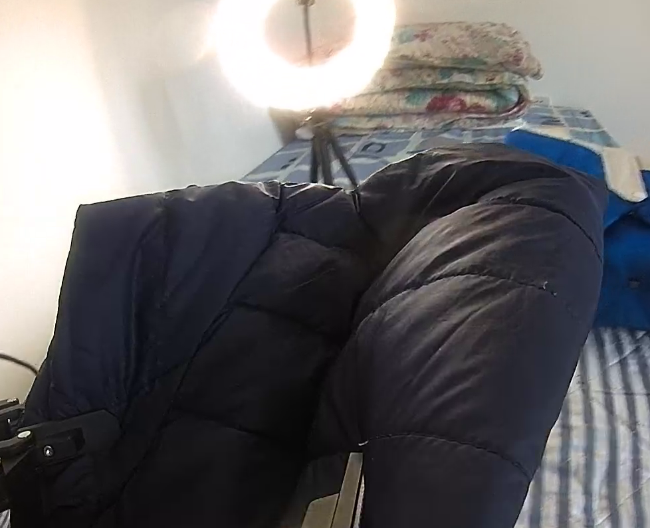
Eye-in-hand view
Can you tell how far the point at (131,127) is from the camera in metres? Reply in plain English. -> The distance from the camera to the point at (131,127) is 0.780 m.
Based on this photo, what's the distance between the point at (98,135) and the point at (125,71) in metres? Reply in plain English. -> The 3D distance between the point at (98,135) and the point at (125,71) comes to 0.156 m.
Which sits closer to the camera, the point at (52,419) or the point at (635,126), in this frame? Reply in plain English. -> Of the point at (52,419) and the point at (635,126), the lower depth value goes to the point at (52,419).
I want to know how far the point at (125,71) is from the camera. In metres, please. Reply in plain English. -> The camera is separated from the point at (125,71) by 0.734 m.
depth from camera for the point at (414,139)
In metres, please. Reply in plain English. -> The camera sees the point at (414,139) at a depth of 1.071 m.
